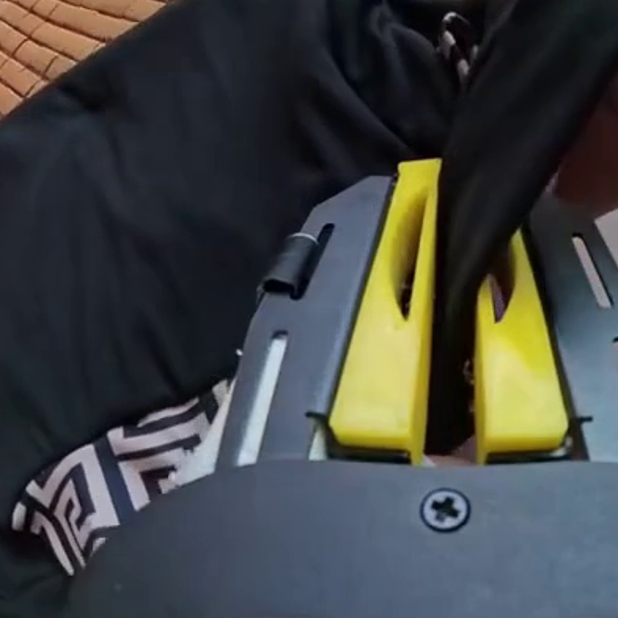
depth of the spot at pixel column 601, row 387
Report lengths in cm. Round it. roughly 6 cm
Which sits closer to the camera, the spot at pixel column 107, row 406 or the spot at pixel column 334, row 409, in this frame? the spot at pixel column 334, row 409
How much is the distance from the spot at pixel column 107, row 406 to the spot at pixel column 80, row 343 (cm)? Round it. roughly 4 cm
Estimate the true distance between the spot at pixel column 577, row 313 and the spot at pixel column 156, row 444. Report lengths in cm. Round it. roughly 24 cm
Report the point-to-point distance between the spot at pixel column 559, row 439 and the spot at pixel column 601, row 387. Report lengths in cm. Round it. roughly 1 cm
